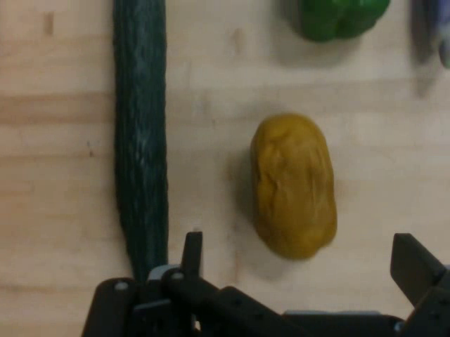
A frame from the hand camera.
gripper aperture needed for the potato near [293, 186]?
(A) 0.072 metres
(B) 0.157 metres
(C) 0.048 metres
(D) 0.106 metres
(C) 0.048 metres
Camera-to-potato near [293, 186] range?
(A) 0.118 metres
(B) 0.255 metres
(B) 0.255 metres
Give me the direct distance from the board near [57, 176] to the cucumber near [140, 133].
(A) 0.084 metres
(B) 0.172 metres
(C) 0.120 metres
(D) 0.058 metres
(A) 0.084 metres
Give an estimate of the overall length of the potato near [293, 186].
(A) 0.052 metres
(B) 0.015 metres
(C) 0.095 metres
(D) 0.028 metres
(C) 0.095 metres
